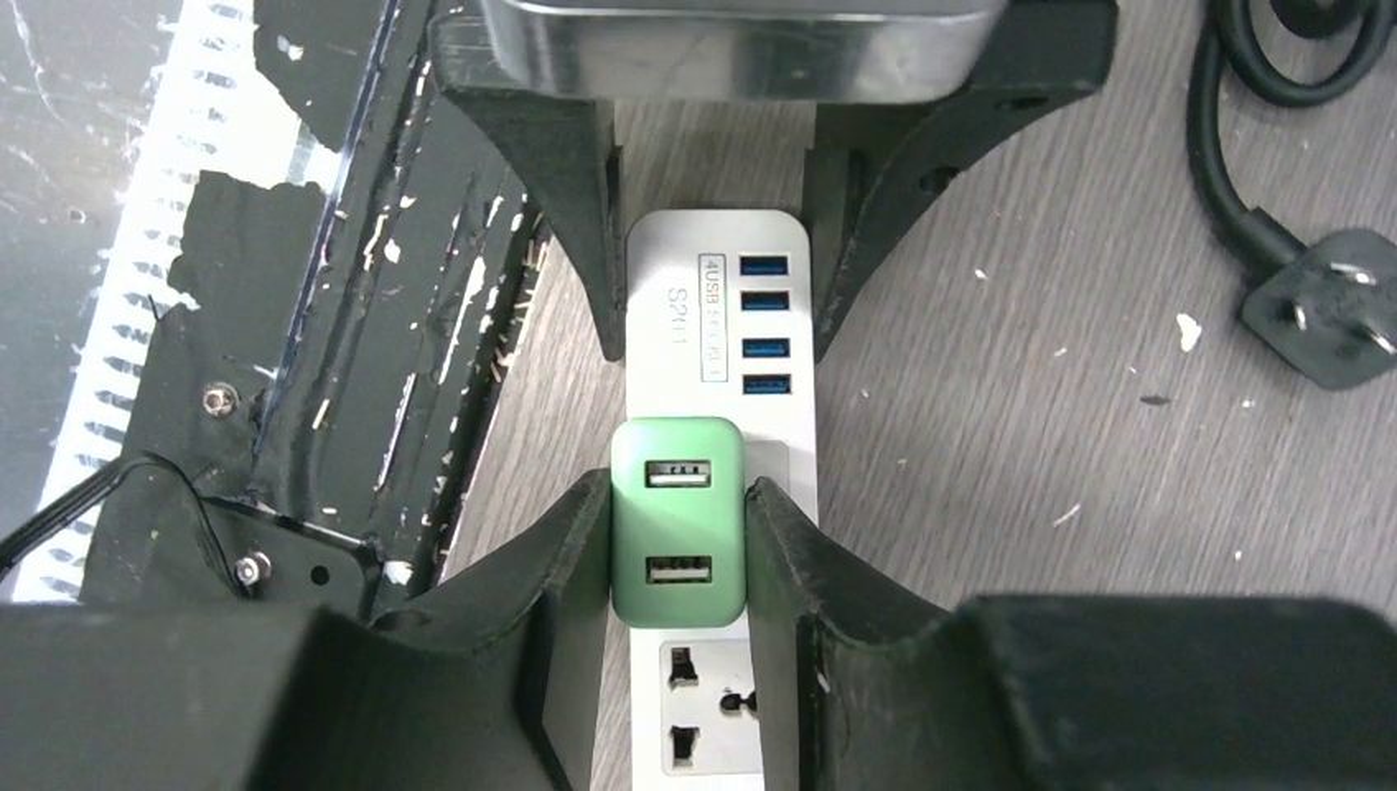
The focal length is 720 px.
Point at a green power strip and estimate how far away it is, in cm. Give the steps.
Position in the image: (676, 454)
Opposite edges: (678, 417), (678, 627)
Size in the image = 627 - 417 = 210 px
Actual size ~ 3.9 cm
Distance = focal length * actual size / size in the image = 720 * 3.9 / 210 = 13.4 cm
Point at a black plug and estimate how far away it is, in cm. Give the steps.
Position in the image: (1322, 312)
Opposite edges: (1300, 259), (1386, 370)
Size in the image = sqrt((1386 - 1300)**2 + (370 - 259)**2) = 140 px
Actual size ~ 3.5 cm
Distance = focal length * actual size / size in the image = 720 * 3.5 / 140 = 18.0 cm
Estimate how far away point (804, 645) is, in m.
0.074
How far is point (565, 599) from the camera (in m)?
0.097
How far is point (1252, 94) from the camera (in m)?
0.206
